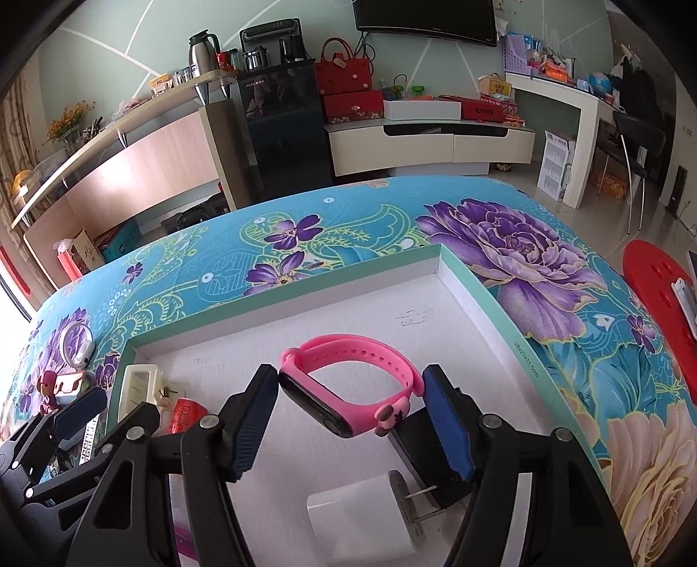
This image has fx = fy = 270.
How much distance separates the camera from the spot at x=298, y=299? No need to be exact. 20cm, roughly.
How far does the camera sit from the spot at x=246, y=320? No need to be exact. It's 20cm away.
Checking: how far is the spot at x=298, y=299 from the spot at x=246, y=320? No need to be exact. About 5cm apart.
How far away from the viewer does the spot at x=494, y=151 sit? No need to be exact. Estimated at 122cm.
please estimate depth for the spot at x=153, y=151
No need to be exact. About 95cm.
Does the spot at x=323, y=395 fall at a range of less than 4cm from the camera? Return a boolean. false
